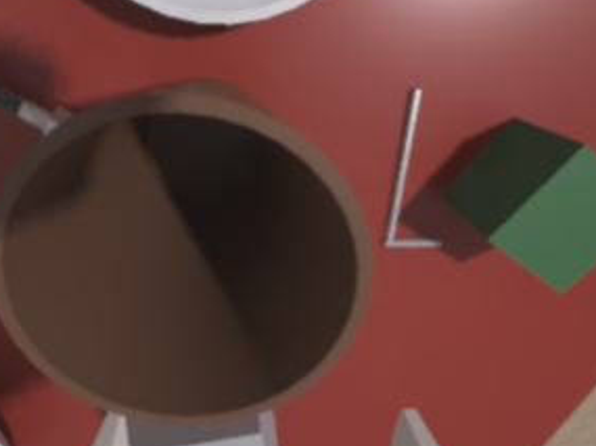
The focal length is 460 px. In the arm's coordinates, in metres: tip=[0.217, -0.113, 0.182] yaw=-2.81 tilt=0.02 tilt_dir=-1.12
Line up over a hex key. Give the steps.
Hex key: at (402, 176)
Spot straight below the gripper: (247, 240)
Error right in the image ≈ 0.062 m
Error up in the image ≈ 0.032 m
Image right, in the arm's axes = (cos(yaw), sin(yaw)) = (cos(-2.81), sin(-2.81)) = (-0.946, -0.326)
Image up, in the arm's axes = (-sin(yaw), cos(yaw)) = (0.326, -0.946)
Move = error right · image right + error up · image up = 0.062 · (-0.946, -0.326) + 0.032 · (0.326, -0.946) = (-0.048, -0.050) m
Goal = tip + move = (0.217, -0.113) + (-0.048, -0.050) = (0.169, -0.163) m
Length of the move = √((-0.048)² + (-0.050)²) = 0.069 m
Lined up before the move (within 0.02 m)? 0.069 ≥ 0.02, so no
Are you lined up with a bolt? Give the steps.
Bolt: at (19, 105)
Spot straight below the gripper: (247, 240)
Error right in the image ≈ -0.084 m
Error up in the image ≈ 0.057 m
Image right, in the arm's axes = (cos(yaw), sin(yaw)) = (cos(-2.81), sin(-2.81)) = (-0.946, -0.326)
Image up, in the arm's axes = (-sin(yaw), cos(yaw)) = (0.326, -0.946)
Move = error right · image right + error up · image up = -0.084 · (-0.946, -0.326) + 0.057 · (0.326, -0.946) = (0.098, -0.027) m
Goal = tip + move = (0.217, -0.113) + (0.098, -0.027) = (0.315, -0.140) m
Length of the move = √(0.098² + (-0.027)²) = 0.102 m
Lined up (within 0.02 m)? 0.102 ≥ 0.02, so no
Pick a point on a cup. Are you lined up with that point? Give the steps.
Cup: at (180, 256)
Spot straight below the gripper: (247, 240)
Error right in the image ≈ -0.025 m
Error up in the image ≈ 0.016 m, after correcting for the viewing angle (in raw pixels, the point is below the landing spot)
Image right, in the arm's axes = (cos(yaw), sin(yaw)) = (cos(-2.81), sin(-2.81)) = (-0.946, -0.326)
Image up, in the arm's axes = (-sin(yaw), cos(yaw)) = (0.326, -0.946)
Move = error right · image right + error up · image up = -0.025 · (-0.946, -0.326) + 0.016 · (0.326, -0.946) = (0.029, -0.007) m
Goal = tip + move = (0.217, -0.113) + (0.029, -0.007) = (0.246, -0.120) m
Length of the move = √(0.029² + (-0.007)²) = 0.030 m
Lined up (within 0.02 m)? 0.030 ≥ 0.02, so no
